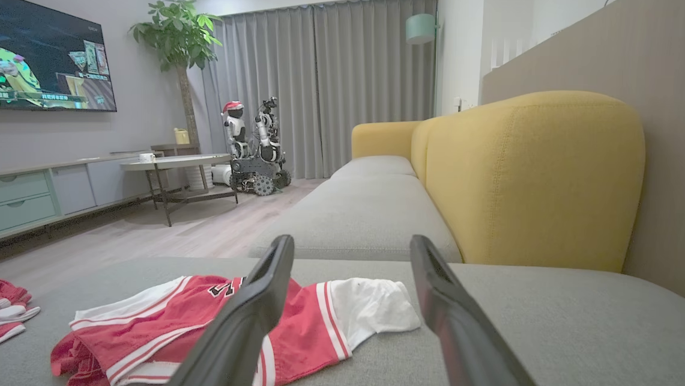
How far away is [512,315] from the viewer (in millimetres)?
356

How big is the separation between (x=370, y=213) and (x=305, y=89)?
10.755 ft

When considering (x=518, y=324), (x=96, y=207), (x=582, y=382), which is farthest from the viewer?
(x=96, y=207)

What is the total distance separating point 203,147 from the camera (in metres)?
3.86

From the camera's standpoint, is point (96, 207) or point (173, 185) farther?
point (173, 185)

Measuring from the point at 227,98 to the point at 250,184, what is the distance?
5.065ft

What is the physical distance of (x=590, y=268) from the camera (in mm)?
595

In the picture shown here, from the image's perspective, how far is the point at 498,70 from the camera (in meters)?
1.52

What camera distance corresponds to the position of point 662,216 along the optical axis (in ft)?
1.72

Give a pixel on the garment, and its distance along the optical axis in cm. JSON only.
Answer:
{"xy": [167, 333], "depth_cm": 30.9}

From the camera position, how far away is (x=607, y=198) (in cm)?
56.1

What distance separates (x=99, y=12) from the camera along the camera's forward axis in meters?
2.55

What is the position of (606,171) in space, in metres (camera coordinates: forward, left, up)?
(0.553, -0.509, 0.042)

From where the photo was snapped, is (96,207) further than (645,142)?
Yes

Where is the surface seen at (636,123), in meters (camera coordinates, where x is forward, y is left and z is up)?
(0.545, -0.559, 0.133)

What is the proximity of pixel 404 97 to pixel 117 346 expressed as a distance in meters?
3.75

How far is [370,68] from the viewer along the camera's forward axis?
12.047ft

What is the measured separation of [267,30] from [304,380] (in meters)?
4.21
